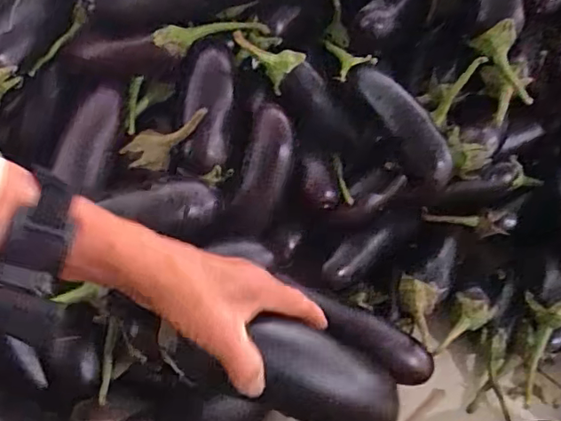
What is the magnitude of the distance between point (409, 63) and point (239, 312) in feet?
1.40

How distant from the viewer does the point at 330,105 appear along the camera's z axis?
0.56 m

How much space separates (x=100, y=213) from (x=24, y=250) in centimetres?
4.8

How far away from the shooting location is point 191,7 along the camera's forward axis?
1.852ft

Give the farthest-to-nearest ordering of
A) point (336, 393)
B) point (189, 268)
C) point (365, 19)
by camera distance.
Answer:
point (365, 19) → point (336, 393) → point (189, 268)

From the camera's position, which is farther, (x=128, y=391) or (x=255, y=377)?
(x=128, y=391)

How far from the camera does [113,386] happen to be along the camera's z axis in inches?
20.25

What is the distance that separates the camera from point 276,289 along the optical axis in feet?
1.28

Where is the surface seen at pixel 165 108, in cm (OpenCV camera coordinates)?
(-12.3, -10.8, 58.3)

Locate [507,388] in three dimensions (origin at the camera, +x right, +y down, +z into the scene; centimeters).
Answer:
(25.1, 19.7, 60.8)

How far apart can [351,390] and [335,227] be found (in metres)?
0.20

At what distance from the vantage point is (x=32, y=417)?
45.7 cm

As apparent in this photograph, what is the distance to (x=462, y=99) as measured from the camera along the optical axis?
614 millimetres

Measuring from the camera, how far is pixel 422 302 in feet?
1.83

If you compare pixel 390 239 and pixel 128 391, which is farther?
pixel 390 239

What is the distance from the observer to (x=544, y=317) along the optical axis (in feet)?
1.87

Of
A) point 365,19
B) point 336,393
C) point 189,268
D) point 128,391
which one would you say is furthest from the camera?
point 365,19

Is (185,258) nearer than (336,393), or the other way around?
(185,258)

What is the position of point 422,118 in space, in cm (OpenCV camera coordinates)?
(13.3, -8.6, 51.4)

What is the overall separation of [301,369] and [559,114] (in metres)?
0.48

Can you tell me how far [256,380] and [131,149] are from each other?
269 mm

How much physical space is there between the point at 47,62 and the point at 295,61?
25.9cm

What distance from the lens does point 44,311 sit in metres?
0.49
